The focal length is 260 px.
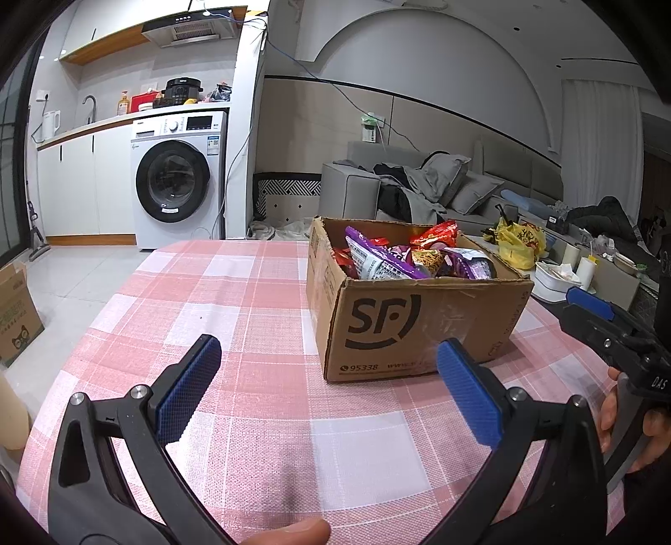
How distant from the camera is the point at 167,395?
0.06 metres

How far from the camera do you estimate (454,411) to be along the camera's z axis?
223mm

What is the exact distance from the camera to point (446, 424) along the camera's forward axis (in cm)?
20.9

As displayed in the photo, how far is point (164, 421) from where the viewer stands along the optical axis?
5.7 cm

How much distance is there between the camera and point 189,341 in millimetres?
281

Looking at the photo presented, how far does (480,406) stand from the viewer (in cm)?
6.9

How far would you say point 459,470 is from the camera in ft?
0.52

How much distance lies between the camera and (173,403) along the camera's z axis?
64 mm
